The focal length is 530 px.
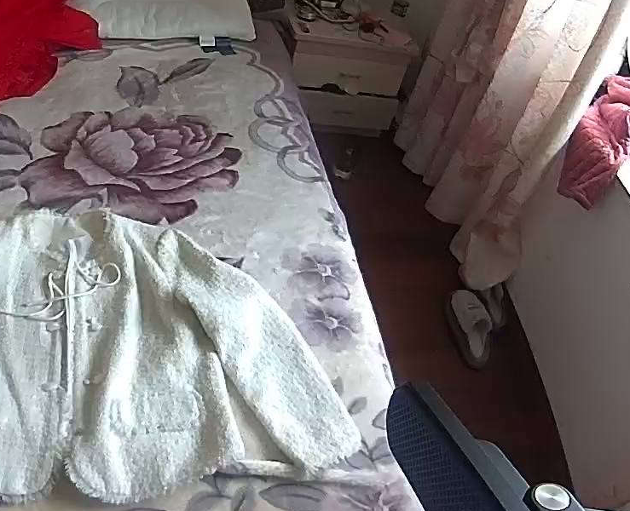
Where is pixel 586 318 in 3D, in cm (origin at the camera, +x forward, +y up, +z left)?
(139.8, -18.4, -81.2)

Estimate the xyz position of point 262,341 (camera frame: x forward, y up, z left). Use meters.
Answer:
(0.887, -0.145, 0.087)

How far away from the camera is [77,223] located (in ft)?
3.099

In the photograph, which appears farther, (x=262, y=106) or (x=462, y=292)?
(x=462, y=292)

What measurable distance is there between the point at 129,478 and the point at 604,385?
4.174 ft

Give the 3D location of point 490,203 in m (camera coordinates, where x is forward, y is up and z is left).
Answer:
(1.610, 0.156, -0.567)

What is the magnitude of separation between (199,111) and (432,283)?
36.82 inches

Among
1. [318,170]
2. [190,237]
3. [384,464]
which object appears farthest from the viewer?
[318,170]

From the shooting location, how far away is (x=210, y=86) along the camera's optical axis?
1366mm

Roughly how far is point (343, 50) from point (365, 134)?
40.5 centimetres

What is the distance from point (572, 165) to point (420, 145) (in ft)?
2.412

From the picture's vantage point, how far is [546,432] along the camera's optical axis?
1.495 metres

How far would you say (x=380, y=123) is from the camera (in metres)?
2.071

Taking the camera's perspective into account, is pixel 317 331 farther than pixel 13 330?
Yes

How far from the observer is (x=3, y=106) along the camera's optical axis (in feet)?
3.676

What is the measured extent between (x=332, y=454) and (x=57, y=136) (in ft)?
3.027

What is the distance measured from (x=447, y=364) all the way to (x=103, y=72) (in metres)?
1.302

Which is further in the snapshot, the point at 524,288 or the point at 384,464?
the point at 524,288

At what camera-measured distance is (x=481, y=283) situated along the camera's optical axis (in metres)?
1.681

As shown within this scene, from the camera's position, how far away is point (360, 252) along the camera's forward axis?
67.80 inches

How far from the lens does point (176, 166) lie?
1.147 m

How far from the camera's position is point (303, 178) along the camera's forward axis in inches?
48.50

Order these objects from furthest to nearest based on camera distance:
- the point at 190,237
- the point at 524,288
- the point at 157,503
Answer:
the point at 524,288 → the point at 190,237 → the point at 157,503
